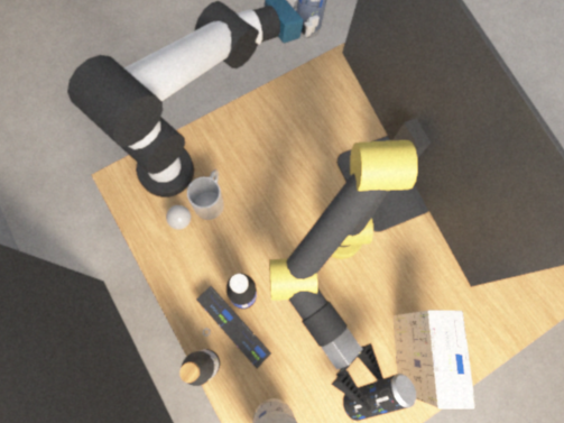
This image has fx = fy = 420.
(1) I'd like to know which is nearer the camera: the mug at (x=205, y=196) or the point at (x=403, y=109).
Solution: Comparing the mug at (x=205, y=196) with the point at (x=403, y=109), the nearer to the camera is the point at (x=403, y=109).
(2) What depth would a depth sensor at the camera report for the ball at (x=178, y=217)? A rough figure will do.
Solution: Relative to the camera, the ball at (x=178, y=217) sits at a depth of 93 centimeters.
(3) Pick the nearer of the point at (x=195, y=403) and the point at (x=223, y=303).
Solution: Out of the point at (x=195, y=403) and the point at (x=223, y=303), closest to the camera is the point at (x=223, y=303).
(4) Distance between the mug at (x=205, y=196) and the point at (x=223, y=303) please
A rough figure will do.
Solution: The segment joining the mug at (x=205, y=196) and the point at (x=223, y=303) has a length of 26 centimeters.
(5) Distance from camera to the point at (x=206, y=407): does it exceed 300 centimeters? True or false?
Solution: False.
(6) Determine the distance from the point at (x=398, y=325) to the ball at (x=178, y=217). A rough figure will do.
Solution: Measured in 3D, the distance from the point at (x=398, y=325) to the ball at (x=178, y=217) is 54 centimeters.
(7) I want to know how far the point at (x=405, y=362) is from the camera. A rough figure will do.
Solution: The picture puts the point at (x=405, y=362) at a depth of 86 centimeters.
